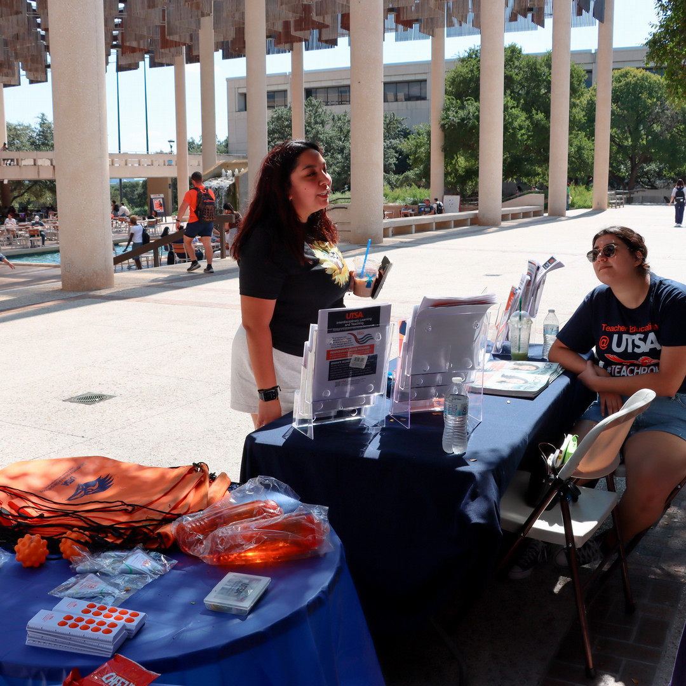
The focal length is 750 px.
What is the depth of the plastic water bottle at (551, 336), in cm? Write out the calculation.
Opposite edges: (549, 309), (547, 359)
Physical size ≈ 27.9 cm
Size in the image = √((549 − 547)² + (359 − 309)²) = 50 px
Distance = focal length × physical size / size in the image = 750 × 27.9 / 50 = 418.5 cm
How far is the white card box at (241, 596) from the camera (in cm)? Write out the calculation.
Opposite edges: (203, 602), (270, 579)
Physical size ≈ 16.8 cm
Size in the image = √((270 − 203)² + (602 − 579)²) = 71 px
Distance = focal length × physical size / size in the image = 750 × 16.8 / 71 = 177.5 cm
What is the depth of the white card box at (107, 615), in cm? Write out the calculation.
Opposite edges: (53, 607), (142, 625)
Physical size ≈ 20.7 cm
Size in the image = √((142 − 53)² + (625 − 607)²) = 91 px
Distance = focal length × physical size / size in the image = 750 × 20.7 / 91 = 170.6 cm
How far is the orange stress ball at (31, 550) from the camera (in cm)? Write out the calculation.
Opposite edges: (15, 550), (48, 550)
Physical size ≈ 8.9 cm
Size in the image = 48 − 15 = 33 px
Distance = focal length × physical size / size in the image = 750 × 8.9 / 33 = 202.3 cm
